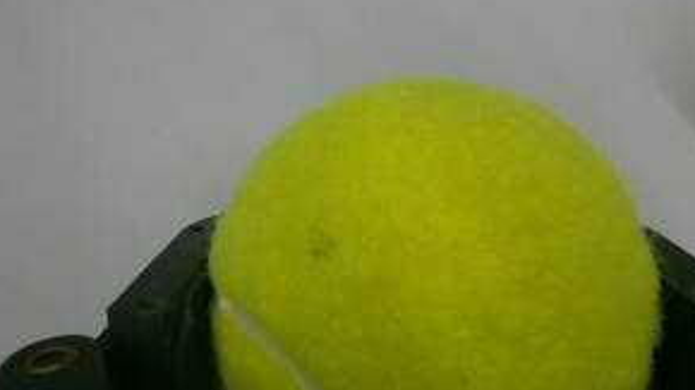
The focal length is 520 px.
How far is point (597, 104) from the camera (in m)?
0.170
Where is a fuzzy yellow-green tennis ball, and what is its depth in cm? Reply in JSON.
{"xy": [437, 321], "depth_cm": 5.9}
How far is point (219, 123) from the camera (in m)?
0.168
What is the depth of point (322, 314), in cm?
6.2
